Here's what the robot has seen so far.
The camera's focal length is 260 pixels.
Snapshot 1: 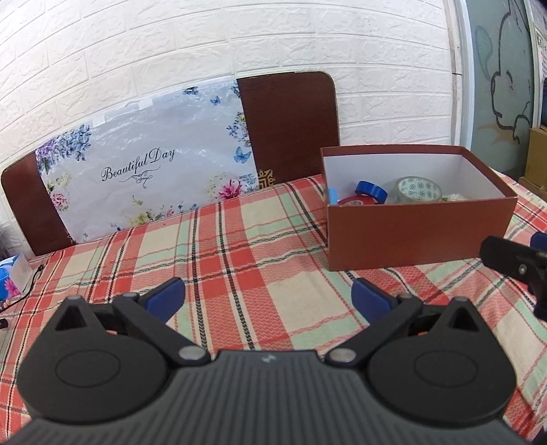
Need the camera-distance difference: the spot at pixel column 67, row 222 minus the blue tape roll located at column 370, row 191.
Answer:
3.0 inches
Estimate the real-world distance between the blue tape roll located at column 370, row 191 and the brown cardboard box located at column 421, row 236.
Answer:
5.3 inches
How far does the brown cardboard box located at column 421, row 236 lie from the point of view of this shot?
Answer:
10.4 inches
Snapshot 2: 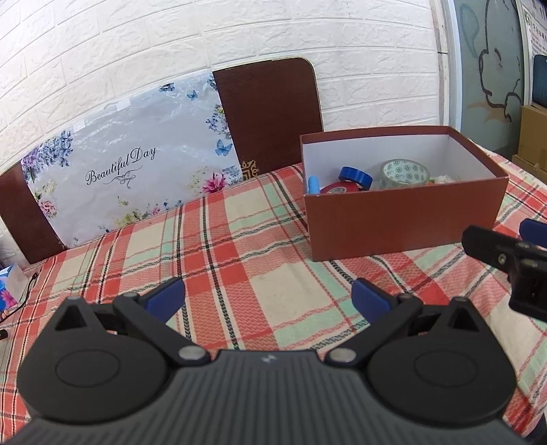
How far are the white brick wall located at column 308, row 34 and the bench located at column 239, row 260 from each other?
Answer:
18.7 inches
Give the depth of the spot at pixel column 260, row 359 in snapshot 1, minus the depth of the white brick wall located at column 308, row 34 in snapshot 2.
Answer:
-14.8 inches
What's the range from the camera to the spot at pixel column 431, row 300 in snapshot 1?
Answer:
9.5 inches
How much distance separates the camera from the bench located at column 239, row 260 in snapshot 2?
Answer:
13.5 inches
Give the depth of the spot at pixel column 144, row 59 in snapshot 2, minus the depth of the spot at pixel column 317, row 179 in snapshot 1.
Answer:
-6.0 inches
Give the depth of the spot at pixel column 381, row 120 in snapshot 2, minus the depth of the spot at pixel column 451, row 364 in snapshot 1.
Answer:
21.5 inches
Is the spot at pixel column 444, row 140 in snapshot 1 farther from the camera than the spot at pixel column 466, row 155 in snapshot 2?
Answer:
yes
